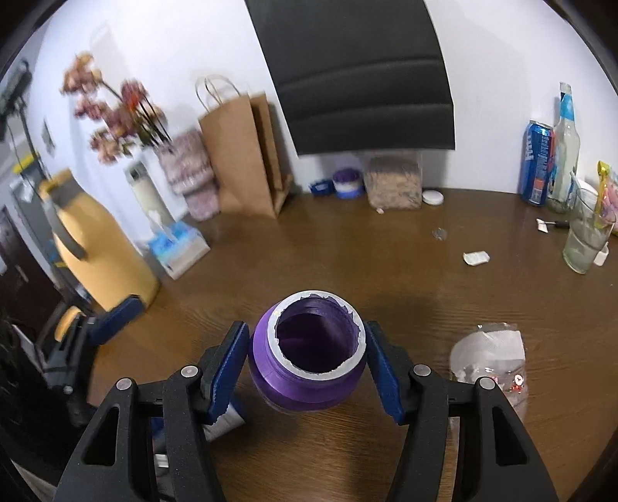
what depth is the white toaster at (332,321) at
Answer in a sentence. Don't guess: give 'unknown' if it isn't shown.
unknown
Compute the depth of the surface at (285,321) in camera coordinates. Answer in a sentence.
Relative to the camera, the surface at (285,321) sits at a depth of 0.117 meters.
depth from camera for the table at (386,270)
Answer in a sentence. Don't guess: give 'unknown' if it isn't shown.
The image puts the table at (386,270) at a depth of 0.298 meters.
